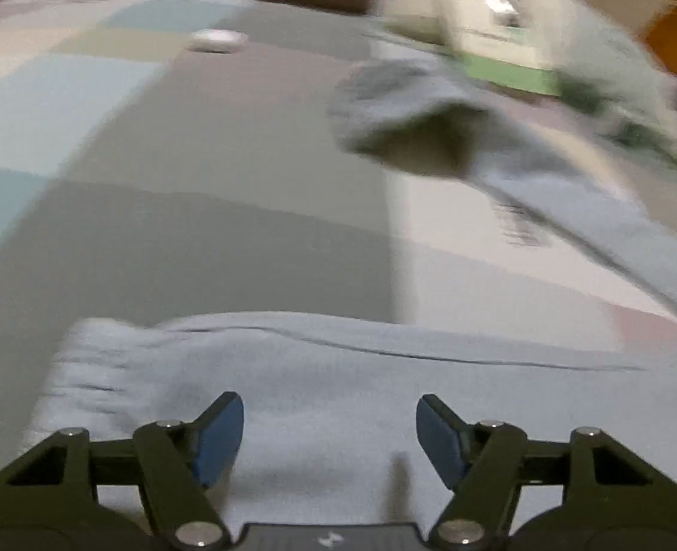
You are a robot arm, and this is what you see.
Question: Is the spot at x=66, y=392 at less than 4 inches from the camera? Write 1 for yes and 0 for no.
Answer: 0

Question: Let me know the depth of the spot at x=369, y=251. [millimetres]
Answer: The camera is 265 millimetres from the spot at x=369, y=251.

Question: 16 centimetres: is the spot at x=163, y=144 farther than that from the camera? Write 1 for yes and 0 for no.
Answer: 1

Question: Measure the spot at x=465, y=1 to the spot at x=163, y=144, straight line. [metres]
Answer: It's about 0.631 metres.

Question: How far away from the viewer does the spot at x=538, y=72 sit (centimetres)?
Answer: The depth is 63.9 centimetres.

